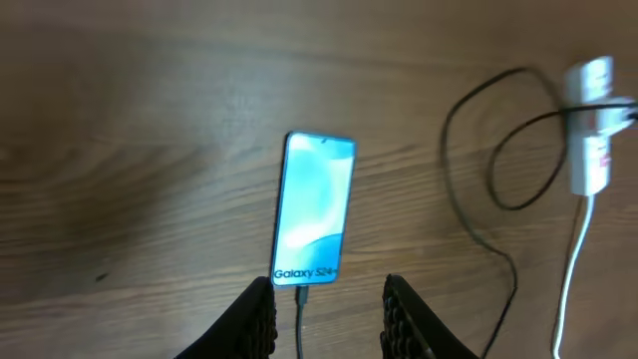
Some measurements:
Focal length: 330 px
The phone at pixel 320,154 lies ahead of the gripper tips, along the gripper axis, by 23.3 centimeters.
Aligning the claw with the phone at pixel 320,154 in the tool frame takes 0.1 centimeters right and 4.8 centimeters down.
